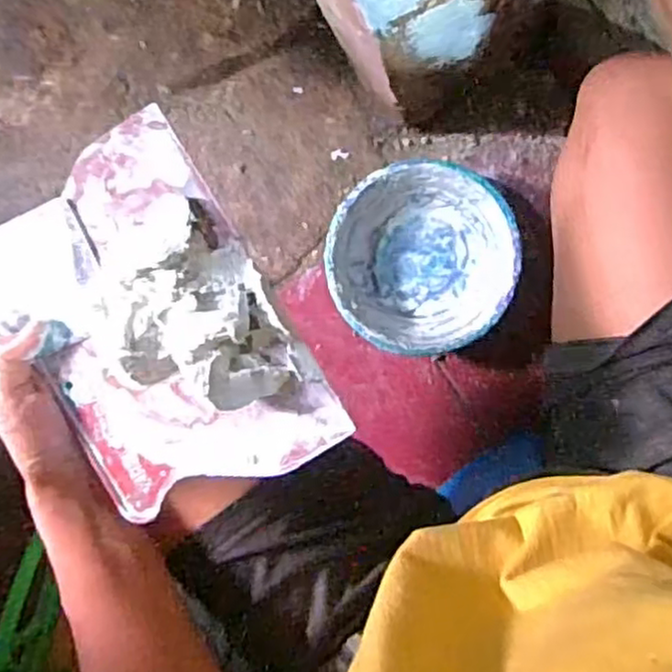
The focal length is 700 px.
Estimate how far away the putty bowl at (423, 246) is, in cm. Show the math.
Endpoints: (322, 256), (523, 256)
Real size ≈ 22.0 cm
Size in pixels = 523 − 322 = 201 px
Depth = focal length × real size ÷ size in pixels = 700 × 22.0 ÷ 201 = 76.6 cm
